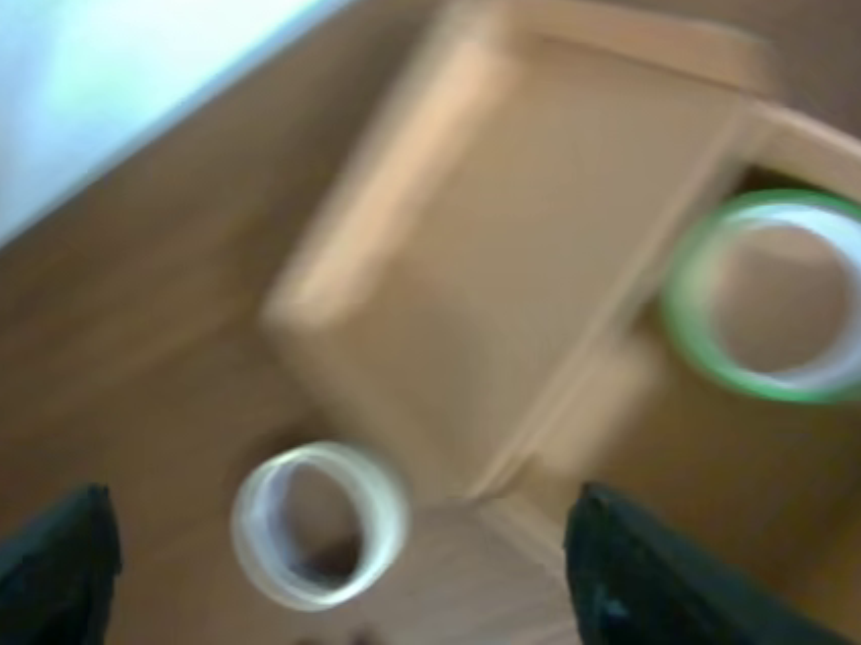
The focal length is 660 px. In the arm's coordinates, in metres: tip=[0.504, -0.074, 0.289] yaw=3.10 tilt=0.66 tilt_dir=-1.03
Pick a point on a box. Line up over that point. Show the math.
Box: at (581, 119)
Going straight down, the gripper lands at: (527, 400)
Offset right in the image ~ 0.021 m
Offset up in the image ~ 0.128 m
Image right, in the arm's axes = (cos(yaw), sin(yaw)) = (cos(3.10), sin(3.10)) = (-0.999, 0.042)
Image up, in the arm's axes = (-sin(yaw), cos(yaw)) = (-0.042, -0.999)
Move = offset right * image right + offset up * image up = 0.021 * (-0.999, 0.042) + 0.128 * (-0.042, -0.999) = (-0.026, -0.127) m
Goal = tip + move = (0.504, -0.074) + (-0.026, -0.127) = (0.478, -0.201) m
Length of the move = sqrt((-0.026)**2 + (-0.127)**2) = 0.130 m
Lined up already (within 0.02 m)? 0.130 >= 0.02, so no
